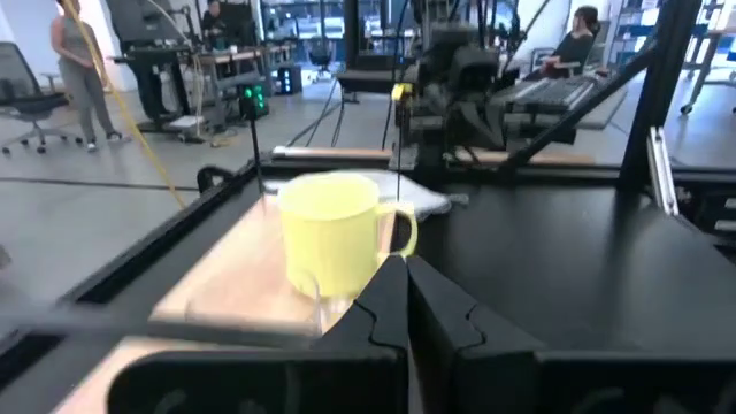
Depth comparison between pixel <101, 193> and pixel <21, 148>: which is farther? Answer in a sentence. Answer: Pixel <21, 148> lies farther out.
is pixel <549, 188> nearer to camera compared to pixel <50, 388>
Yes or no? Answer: No
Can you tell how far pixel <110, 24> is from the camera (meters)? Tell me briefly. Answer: Somewhere near 3.78 m.
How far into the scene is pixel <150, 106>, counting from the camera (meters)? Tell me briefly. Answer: Close to 4.11 m.
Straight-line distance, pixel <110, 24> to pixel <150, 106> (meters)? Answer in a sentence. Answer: The distance is about 0.84 m.
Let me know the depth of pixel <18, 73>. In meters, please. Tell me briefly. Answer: 3.66 m, roughly.
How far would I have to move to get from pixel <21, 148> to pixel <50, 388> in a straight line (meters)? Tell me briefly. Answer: 5.14 m or so.
